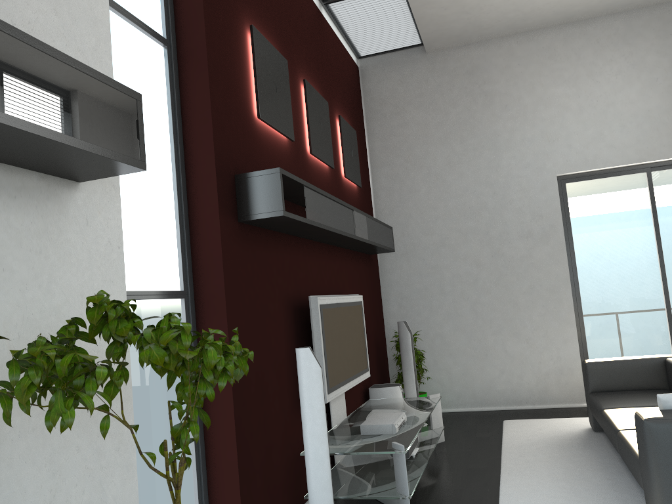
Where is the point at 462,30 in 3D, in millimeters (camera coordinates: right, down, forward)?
(1505, -2625, 6897)

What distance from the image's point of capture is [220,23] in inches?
146

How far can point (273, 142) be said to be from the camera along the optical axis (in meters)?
4.38

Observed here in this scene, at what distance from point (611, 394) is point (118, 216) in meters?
4.55

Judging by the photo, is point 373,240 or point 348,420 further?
point 373,240

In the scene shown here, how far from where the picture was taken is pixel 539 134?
698 centimetres

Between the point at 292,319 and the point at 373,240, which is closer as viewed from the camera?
the point at 292,319

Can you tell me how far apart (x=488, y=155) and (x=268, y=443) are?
4788 mm

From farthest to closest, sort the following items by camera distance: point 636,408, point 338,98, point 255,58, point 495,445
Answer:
point 338,98 → point 495,445 → point 636,408 → point 255,58

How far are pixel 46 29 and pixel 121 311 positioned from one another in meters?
1.26

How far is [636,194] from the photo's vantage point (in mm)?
6727

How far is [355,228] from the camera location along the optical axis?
5.25m

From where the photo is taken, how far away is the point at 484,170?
713 centimetres

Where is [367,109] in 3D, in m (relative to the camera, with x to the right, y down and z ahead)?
(0.41, -1.87, 7.62)

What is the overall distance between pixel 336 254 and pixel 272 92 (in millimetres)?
1867

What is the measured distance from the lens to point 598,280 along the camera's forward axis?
6.79 m

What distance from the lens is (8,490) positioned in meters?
1.82

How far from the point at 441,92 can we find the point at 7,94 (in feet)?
20.9

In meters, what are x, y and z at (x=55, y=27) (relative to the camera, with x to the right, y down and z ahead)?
(-1.09, -0.87, 2.26)

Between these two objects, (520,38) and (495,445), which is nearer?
(495,445)

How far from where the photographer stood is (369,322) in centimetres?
664

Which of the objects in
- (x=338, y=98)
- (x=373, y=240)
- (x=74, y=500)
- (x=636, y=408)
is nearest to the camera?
(x=74, y=500)

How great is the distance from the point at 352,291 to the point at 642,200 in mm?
3571
